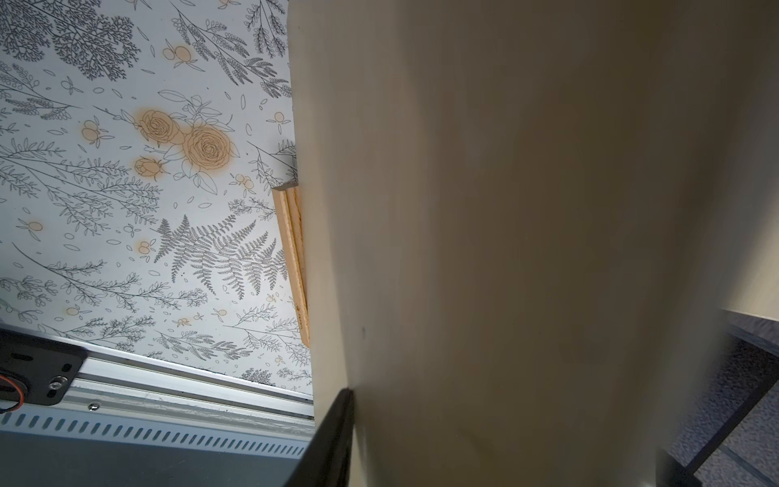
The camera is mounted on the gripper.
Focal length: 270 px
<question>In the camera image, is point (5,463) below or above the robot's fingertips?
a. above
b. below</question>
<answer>b.</answer>
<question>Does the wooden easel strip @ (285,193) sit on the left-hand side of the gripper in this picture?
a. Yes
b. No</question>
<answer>a.</answer>
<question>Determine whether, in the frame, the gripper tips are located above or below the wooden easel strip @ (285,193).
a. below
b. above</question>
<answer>a.</answer>
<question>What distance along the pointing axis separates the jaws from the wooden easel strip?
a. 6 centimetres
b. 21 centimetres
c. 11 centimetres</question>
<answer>b.</answer>
